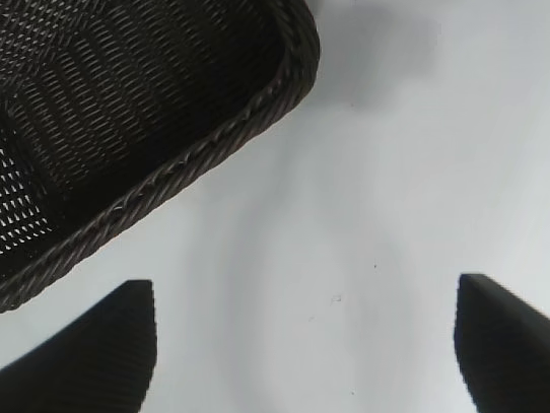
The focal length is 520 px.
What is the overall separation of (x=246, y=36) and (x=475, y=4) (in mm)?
145

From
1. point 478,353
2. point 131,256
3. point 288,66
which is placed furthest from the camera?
point 131,256

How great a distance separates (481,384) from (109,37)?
13.36 inches

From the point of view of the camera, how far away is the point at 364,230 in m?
0.331

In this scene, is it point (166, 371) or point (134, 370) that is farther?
point (166, 371)

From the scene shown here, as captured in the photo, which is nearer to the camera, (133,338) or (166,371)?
(133,338)

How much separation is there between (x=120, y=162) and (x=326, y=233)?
0.153m

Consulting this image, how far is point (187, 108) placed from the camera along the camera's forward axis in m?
0.355

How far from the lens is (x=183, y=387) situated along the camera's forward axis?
0.367 meters

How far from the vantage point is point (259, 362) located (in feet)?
1.151

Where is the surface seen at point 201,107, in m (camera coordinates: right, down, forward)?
(-0.050, -0.067, 0.350)

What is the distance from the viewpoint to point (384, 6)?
328mm

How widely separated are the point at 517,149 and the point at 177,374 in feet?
0.872

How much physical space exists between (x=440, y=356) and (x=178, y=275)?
18.1cm

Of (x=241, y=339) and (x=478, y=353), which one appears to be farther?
(x=241, y=339)

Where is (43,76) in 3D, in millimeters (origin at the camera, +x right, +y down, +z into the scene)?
(-163, -92, 373)

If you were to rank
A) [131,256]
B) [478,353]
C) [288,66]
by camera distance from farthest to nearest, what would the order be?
[131,256]
[288,66]
[478,353]

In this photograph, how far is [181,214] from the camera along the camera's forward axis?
0.369 meters

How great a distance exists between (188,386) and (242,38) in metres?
0.237

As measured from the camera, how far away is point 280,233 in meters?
0.347

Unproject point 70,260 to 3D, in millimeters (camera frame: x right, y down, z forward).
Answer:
(-114, 30, 299)

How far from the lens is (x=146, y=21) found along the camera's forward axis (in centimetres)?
35.7

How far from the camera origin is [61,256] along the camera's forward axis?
11.69 inches
